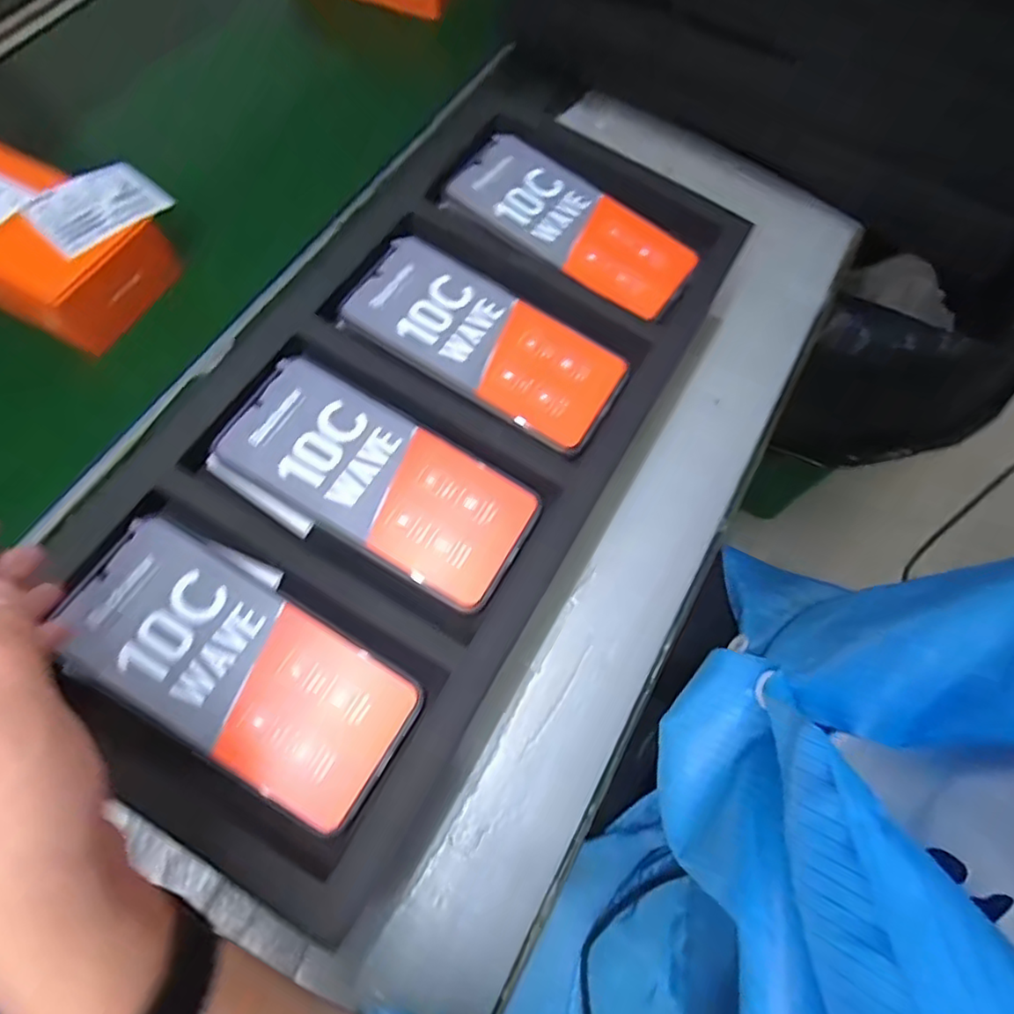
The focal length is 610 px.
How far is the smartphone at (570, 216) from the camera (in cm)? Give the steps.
Opposite edges: (468, 161), (676, 294)
Actual size across the view ≈ 17.2 cm
Size in pixels = √((676 - 468)² + (294 - 161)²) = 247 px
Depth = focal length × actual size / size in pixels = 610 × 17.2 / 247 = 42.5 cm
